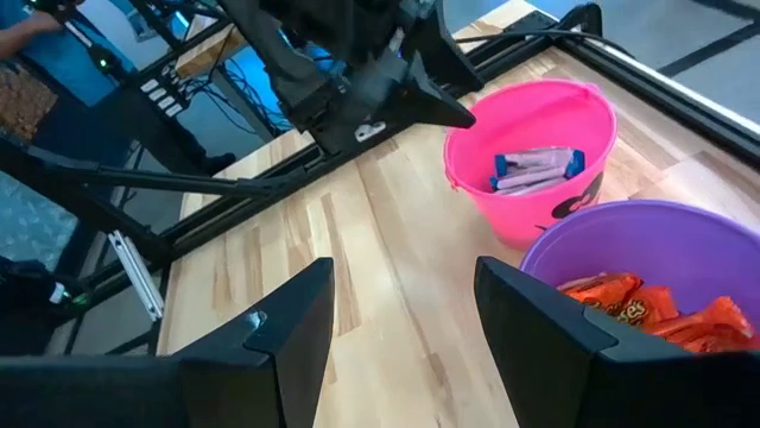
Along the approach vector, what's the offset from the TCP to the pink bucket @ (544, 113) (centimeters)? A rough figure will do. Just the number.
31

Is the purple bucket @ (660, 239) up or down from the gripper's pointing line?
down

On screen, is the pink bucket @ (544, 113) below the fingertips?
no

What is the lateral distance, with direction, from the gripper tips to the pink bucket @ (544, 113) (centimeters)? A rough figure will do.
16 right

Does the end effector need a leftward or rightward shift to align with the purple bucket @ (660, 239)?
right

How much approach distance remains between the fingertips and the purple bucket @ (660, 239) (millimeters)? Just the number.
152

